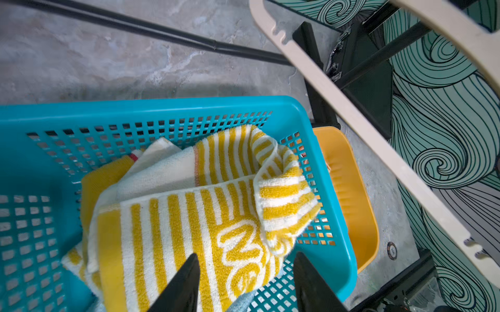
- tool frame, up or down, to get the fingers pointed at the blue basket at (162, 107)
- Up.
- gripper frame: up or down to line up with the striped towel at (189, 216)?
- Down.
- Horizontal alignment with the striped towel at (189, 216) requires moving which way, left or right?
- Left.
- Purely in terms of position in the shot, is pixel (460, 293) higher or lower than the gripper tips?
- Lower.
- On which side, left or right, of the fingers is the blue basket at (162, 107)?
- Left.
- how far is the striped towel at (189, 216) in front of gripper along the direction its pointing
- 6.0 centimeters.
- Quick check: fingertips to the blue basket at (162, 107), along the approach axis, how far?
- 11.3 centimeters.
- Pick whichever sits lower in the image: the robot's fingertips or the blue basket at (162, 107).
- The robot's fingertips.
